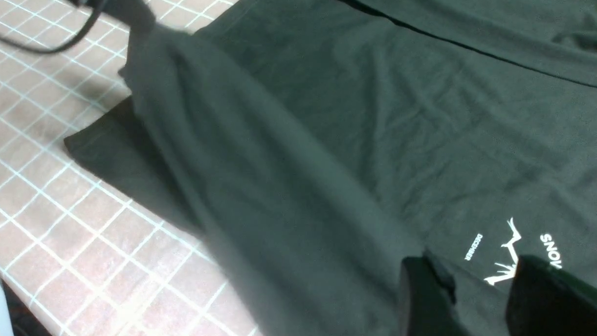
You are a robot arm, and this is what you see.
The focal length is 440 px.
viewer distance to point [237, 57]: 58 centimeters
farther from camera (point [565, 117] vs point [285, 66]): point [285, 66]
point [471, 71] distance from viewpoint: 52 centimeters
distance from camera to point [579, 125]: 46 centimeters
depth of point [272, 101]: 52 centimeters
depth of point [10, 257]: 45 centimeters
